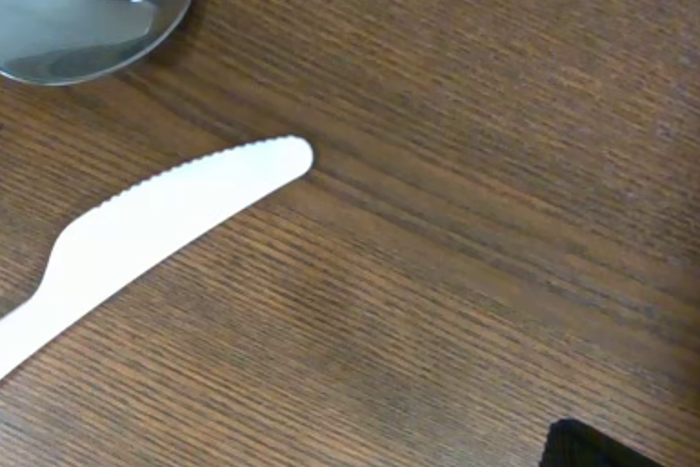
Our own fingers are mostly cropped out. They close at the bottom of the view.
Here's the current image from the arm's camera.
[request] How far forward until the jaws are level with the white plastic knife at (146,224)?
1. 0.04 m 2. 0.03 m 3. 0.13 m 4. 0.08 m
[reply] 4
[request] Would the tool's pointing direction hit within 0.02 m of the white plastic knife?
1. Yes 2. No
[reply] 2
[request] Can you tell how far the metal spoon at (86,6) is from the camera?
1. 0.16 m 2. 0.31 m 3. 1.19 m 4. 0.61 m
[reply] 1
